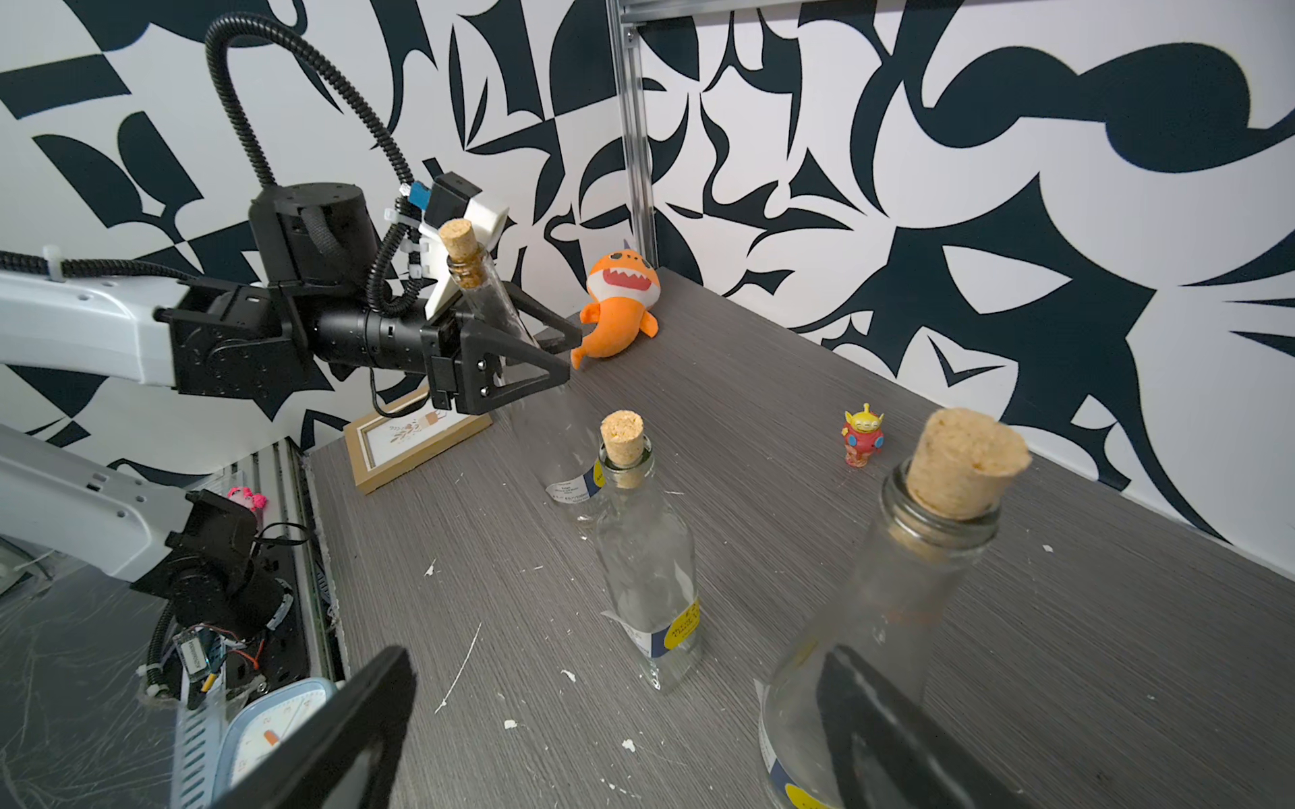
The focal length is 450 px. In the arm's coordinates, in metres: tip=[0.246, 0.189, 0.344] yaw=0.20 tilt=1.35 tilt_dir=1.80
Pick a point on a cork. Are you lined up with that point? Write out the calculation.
Cork: at (968, 459)
Where the gripper would land if lowered straight down: below the image
Offset right in the image ≈ 0.085 m
Offset up in the image ≈ 0.037 m
Image right, in the arm's axes = (cos(yaw), sin(yaw)) = (cos(0.20), sin(0.20)) = (0.980, 0.199)
Image up, in the arm's axes = (-sin(yaw), cos(yaw)) = (-0.199, 0.980)
Move = offset right × image right + offset up × image up = 0.085 × (0.980, 0.199) + 0.037 × (-0.199, 0.980) = (0.076, 0.053) m
Goal = tip + move = (0.246, 0.189) + (0.076, 0.053) = (0.322, 0.242) m
Distance to move = √(0.076² + 0.053²) = 0.093 m
Lined up (within 0.02 m)? 0.093 ≥ 0.02, so no
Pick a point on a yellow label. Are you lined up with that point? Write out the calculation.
Yellow label: at (685, 625)
Where the gripper would land if lowered straight down: below the image
Offset right in the image ≈ 0.009 m
Offset up in the image ≈ 0.119 m
Image right, in the arm's axes = (cos(yaw), sin(yaw)) = (cos(0.20), sin(0.20)) = (0.980, 0.199)
Image up, in the arm's axes = (-sin(yaw), cos(yaw)) = (-0.199, 0.980)
Move = offset right × image right + offset up × image up = 0.009 × (0.980, 0.199) + 0.119 × (-0.199, 0.980) = (-0.015, 0.118) m
Goal = tip + move = (0.246, 0.189) + (-0.015, 0.118) = (0.231, 0.307) m
Distance to move = √((-0.015)² + 0.118²) = 0.119 m
Lined up (within 0.02 m)? 0.119 ≥ 0.02, so no
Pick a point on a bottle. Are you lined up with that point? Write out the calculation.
Bottle: at (933, 529)
Where the gripper would land if lowered straight down: below the image
Offset right in the image ≈ 0.082 m
Offset up in the image ≈ 0.035 m
Image right, in the arm's axes = (cos(yaw), sin(yaw)) = (cos(0.20), sin(0.20)) = (0.980, 0.199)
Image up, in the arm's axes = (-sin(yaw), cos(yaw)) = (-0.199, 0.980)
Move = offset right × image right + offset up × image up = 0.082 × (0.980, 0.199) + 0.035 × (-0.199, 0.980) = (0.073, 0.051) m
Goal = tip + move = (0.246, 0.189) + (0.073, 0.051) = (0.319, 0.240) m
Distance to move = √(0.073² + 0.051²) = 0.089 m
Lined up (within 0.02 m)? 0.089 ≥ 0.02, so no
